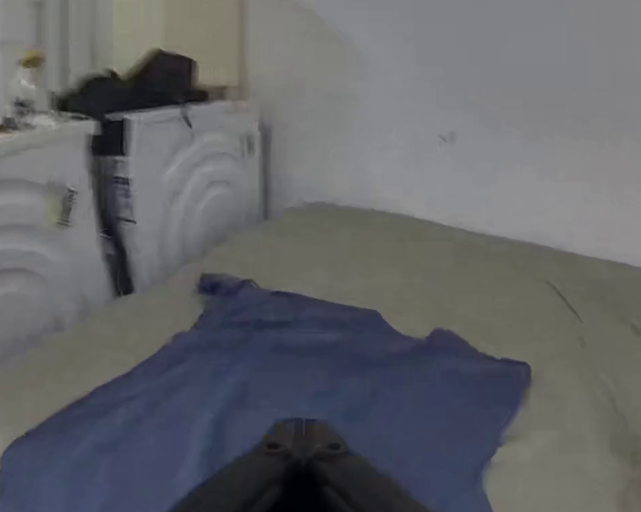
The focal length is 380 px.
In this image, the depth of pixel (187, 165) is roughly 0.91m.
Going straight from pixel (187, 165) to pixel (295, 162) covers 0.50m.
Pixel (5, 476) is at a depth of 0.28m.
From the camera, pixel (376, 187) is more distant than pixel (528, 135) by 0.26m.
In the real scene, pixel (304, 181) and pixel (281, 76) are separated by 0.38m, point to point.
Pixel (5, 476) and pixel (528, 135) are 1.33m apart.
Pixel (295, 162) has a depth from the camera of 1.34m.
